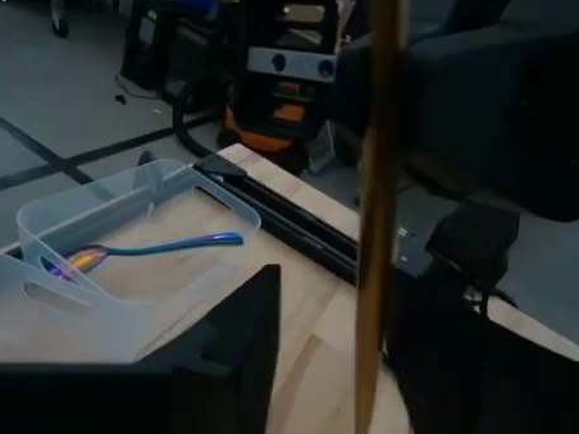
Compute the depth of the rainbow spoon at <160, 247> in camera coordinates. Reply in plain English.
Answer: Judging by eye, the rainbow spoon at <160, 247> is 455 mm from the camera.
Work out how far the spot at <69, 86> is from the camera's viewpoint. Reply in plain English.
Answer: The scene depth at the spot at <69, 86> is 2493 mm.
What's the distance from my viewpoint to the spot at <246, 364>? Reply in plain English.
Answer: The spot at <246, 364> sits 64 mm from the camera.
